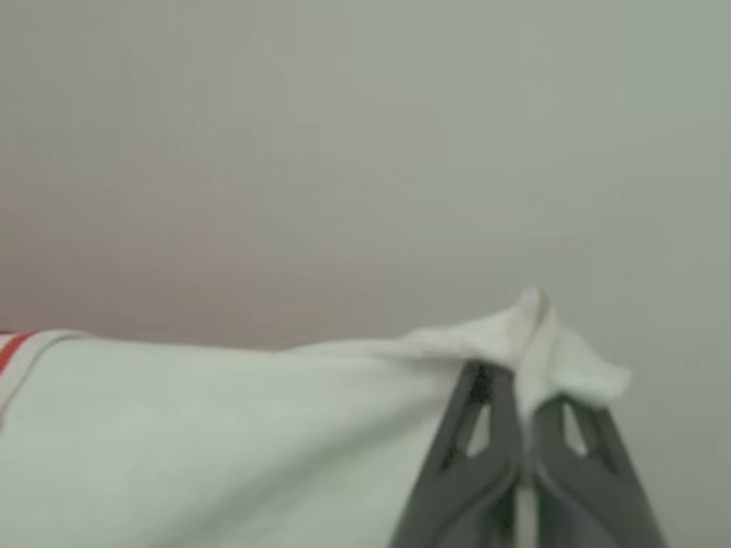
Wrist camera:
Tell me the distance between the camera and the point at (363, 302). Approx. 12.5 inches.
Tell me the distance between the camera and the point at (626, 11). Approx. 8.9 inches.
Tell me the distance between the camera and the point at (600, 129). Approx. 9.8 inches.
